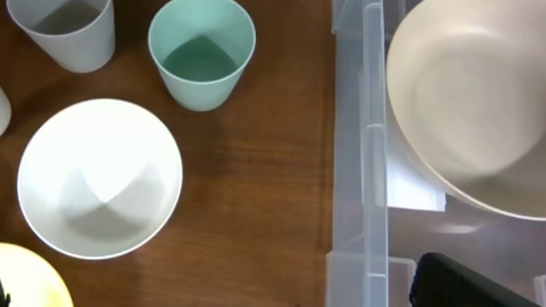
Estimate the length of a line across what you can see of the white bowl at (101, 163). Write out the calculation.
True span ≈ 12.1 cm
Edges: (40, 237), (158, 119)
Span in pixels = √((158 − 40)² + (237 − 119)²) = 167 px
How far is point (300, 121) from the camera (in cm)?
38.7
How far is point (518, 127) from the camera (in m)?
0.363
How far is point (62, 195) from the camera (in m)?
0.348
